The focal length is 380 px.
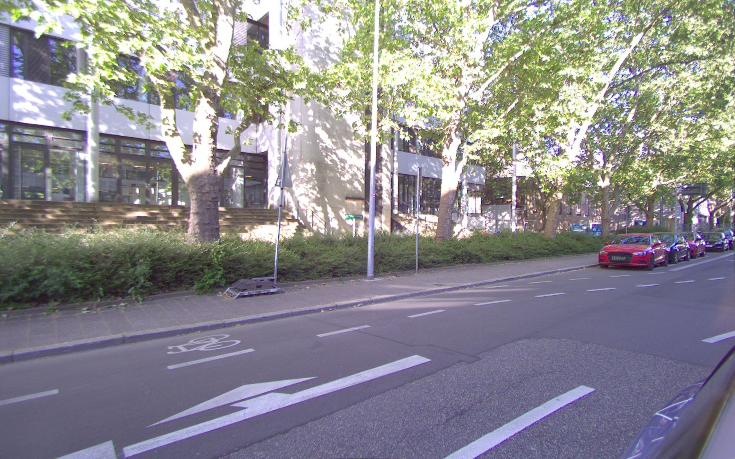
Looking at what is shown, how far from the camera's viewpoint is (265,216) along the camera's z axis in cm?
1747

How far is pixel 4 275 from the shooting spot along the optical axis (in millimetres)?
6061

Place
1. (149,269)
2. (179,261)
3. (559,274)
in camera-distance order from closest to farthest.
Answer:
(149,269), (179,261), (559,274)

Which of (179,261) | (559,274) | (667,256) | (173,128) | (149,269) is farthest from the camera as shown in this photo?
(667,256)

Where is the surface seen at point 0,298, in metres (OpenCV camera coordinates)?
(-5.71, 1.11, 5.99)

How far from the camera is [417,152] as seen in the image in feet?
102

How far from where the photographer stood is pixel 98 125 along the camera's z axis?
1728cm

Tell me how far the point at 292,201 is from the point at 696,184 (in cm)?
3750

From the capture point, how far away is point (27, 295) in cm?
614

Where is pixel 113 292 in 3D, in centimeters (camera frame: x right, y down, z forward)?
(-467, 121, 711)

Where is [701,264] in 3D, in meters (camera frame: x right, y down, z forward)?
(14.32, 1.61, 16.08)

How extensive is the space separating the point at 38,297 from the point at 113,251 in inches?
50.4

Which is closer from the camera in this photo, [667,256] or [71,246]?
[71,246]

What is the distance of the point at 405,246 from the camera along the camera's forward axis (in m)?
12.8

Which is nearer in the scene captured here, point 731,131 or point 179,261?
point 179,261

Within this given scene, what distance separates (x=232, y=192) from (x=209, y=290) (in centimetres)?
1581

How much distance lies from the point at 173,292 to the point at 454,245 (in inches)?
374

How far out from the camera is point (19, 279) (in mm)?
6080

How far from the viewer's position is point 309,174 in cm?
1910

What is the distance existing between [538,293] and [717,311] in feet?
10.0

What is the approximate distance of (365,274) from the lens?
34.9 ft

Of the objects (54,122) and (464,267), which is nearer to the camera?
(464,267)

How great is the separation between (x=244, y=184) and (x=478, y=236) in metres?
14.8
